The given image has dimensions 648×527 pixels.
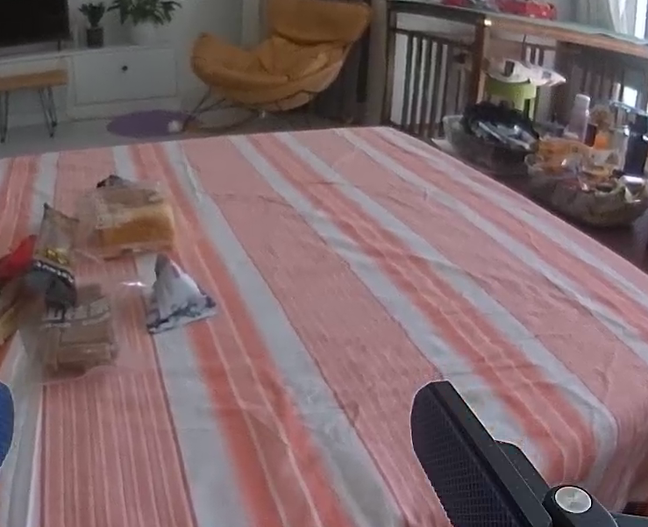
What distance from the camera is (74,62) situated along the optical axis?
2.568 metres

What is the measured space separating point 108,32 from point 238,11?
2.619 ft

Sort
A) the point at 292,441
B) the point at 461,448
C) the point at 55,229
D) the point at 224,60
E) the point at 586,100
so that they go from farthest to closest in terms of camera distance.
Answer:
the point at 224,60, the point at 586,100, the point at 55,229, the point at 292,441, the point at 461,448

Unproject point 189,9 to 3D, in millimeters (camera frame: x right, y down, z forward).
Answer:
(-743, -1506, 2856)

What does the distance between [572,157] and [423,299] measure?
0.579m

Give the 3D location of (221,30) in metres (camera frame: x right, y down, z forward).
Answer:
(-0.576, -1.405, 2.984)

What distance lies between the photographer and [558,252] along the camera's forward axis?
22.42 inches

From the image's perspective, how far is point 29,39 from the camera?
2511 mm

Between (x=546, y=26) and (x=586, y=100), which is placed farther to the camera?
(x=546, y=26)

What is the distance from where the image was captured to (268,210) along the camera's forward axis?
0.601 m

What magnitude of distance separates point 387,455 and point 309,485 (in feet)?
0.172

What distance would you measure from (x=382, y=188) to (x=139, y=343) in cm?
41.0

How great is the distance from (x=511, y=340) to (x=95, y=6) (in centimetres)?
298.2

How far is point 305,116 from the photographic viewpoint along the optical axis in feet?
9.217

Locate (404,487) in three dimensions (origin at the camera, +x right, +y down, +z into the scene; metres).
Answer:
(0.051, 0.126, 0.289)

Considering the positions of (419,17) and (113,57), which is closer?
(419,17)

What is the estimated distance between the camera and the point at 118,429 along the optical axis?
30.0 cm

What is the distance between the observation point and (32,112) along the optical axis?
253.9 centimetres

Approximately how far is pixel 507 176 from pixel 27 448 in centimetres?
87.5

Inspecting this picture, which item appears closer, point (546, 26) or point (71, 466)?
point (71, 466)

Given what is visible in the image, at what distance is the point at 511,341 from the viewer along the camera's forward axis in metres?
0.421

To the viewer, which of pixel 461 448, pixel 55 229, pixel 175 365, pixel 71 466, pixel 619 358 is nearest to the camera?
pixel 461 448

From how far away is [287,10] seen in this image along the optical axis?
2630 millimetres
